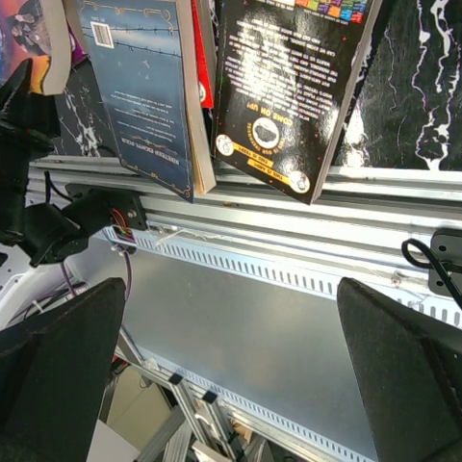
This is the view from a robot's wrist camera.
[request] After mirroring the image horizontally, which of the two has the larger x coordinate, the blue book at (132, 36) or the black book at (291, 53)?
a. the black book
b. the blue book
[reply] b
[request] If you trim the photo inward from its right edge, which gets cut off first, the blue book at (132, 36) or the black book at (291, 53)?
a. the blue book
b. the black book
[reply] b
